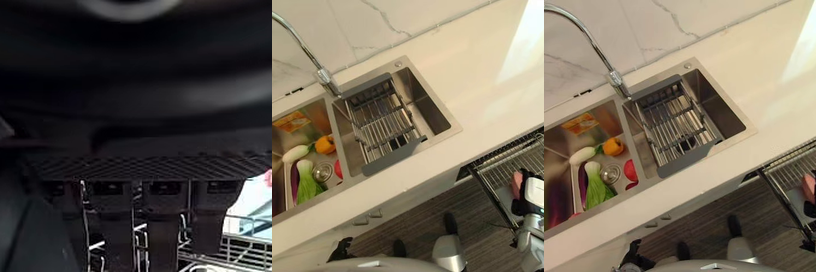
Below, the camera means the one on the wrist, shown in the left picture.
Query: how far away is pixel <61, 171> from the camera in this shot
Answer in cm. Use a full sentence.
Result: The distance between the lens and pixel <61, 171> is 7.4 centimetres.
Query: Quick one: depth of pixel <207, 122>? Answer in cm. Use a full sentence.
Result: The camera is separated from pixel <207, 122> by 6.2 centimetres.
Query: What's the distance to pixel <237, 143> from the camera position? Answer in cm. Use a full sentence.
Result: The camera sees pixel <237, 143> at a depth of 6.7 centimetres.
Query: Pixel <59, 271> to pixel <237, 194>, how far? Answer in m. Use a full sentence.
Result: The Euclidean distance from pixel <59, 271> to pixel <237, 194> measures 0.070 metres.
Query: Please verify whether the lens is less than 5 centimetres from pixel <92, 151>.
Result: No.
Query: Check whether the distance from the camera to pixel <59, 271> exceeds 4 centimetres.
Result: Yes.
